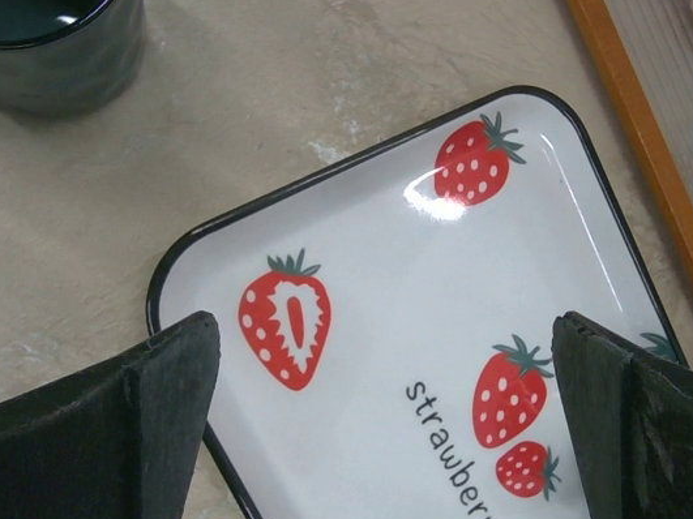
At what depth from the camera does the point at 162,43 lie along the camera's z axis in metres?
0.28

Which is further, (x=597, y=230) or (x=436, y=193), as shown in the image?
(x=597, y=230)

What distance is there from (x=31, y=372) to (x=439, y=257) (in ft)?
0.67

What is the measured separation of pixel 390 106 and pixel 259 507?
0.22m

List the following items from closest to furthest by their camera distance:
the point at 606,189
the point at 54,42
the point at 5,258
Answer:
the point at 54,42 < the point at 5,258 < the point at 606,189

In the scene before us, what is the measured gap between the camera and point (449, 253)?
0.31 metres

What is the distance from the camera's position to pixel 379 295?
0.988 ft

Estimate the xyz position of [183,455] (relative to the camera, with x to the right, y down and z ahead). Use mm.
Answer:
(-35, 43, 126)

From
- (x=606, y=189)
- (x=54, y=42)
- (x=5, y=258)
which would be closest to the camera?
(x=54, y=42)

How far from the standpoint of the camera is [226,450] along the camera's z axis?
0.890ft

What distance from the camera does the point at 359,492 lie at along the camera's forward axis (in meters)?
0.29

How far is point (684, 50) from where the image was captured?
36.3cm

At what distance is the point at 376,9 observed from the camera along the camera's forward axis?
1.035 feet

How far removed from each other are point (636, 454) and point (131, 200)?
24.4 centimetres

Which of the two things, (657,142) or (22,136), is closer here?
(22,136)

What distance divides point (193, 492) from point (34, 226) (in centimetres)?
14.3

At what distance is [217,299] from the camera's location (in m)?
0.28

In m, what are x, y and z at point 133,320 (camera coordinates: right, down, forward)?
(-0.099, 0.028, 0.273)

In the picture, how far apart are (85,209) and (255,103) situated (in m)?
0.10

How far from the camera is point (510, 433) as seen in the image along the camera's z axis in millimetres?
317

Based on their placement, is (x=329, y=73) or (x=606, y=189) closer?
(x=329, y=73)

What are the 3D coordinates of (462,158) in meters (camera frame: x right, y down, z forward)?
(0.066, -0.057, 0.318)

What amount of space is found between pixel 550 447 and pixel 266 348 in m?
0.18
